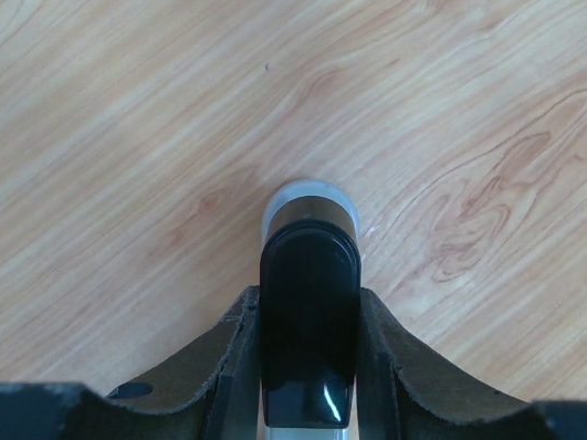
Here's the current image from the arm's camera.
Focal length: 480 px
What is the distance between the camera and the spot at pixel (100, 389)?
Depth: 18.5 centimeters.
Ranking the spot at pixel (329, 279) and the spot at pixel (583, 147) by distance from the camera, which comes out farther?
The spot at pixel (583, 147).
The spot at pixel (486, 353) is how far from the camera?
Its depth is about 20.9 centimeters.
What's the z-distance of the spot at pixel (48, 280) from the camera?
I'd say 18.0 centimeters.
I'd like the distance from the camera to the spot at pixel (520, 189).
Close to 20.6 centimeters.
How far is the spot at pixel (404, 28) from me, looking through this camera?
Maybe 19.4 centimeters.
How much distance lies between the spot at pixel (48, 280) and the spot at pixel (583, 147), point to point?
Roughly 23.0 centimeters.
